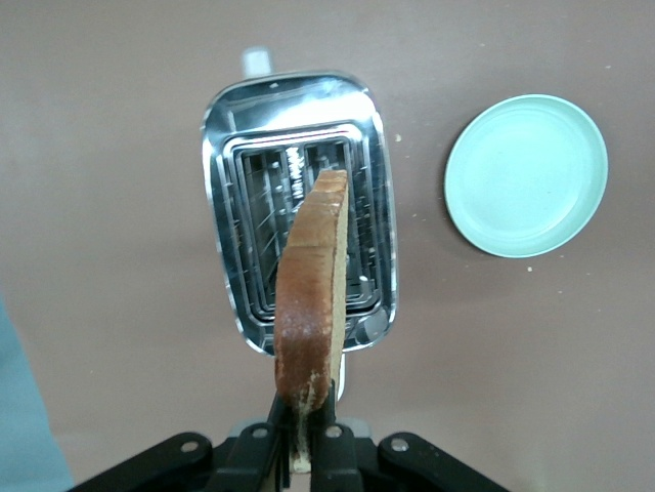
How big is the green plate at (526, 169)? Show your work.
Physical span ≈ 19.7 cm
Edges: (445, 175), (607, 175)
Apparent span = 607 − 445 = 162 px
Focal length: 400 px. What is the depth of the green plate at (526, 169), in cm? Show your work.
Depth = focal length × physical span / apparent span = 400 × 19.7 / 162 = 48.6 cm
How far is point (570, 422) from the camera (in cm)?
60.5
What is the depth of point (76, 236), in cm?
52.6
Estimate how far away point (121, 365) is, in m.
0.576
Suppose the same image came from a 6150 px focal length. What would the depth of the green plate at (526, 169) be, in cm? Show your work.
Depth = focal length × physical span / apparent span = 6150 × 19.7 / 162 = 747.9 cm
